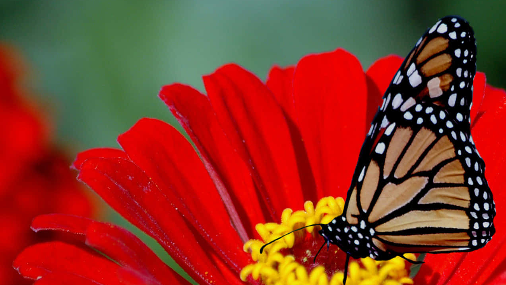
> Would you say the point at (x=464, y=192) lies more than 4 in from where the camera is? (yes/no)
Yes.
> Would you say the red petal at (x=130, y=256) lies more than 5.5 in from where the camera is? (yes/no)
Yes.
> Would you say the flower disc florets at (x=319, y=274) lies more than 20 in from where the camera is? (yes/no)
No.
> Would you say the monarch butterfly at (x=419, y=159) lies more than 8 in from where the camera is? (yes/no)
Yes.
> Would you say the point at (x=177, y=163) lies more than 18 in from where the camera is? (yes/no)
No.
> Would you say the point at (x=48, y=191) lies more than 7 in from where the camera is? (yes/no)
Yes.
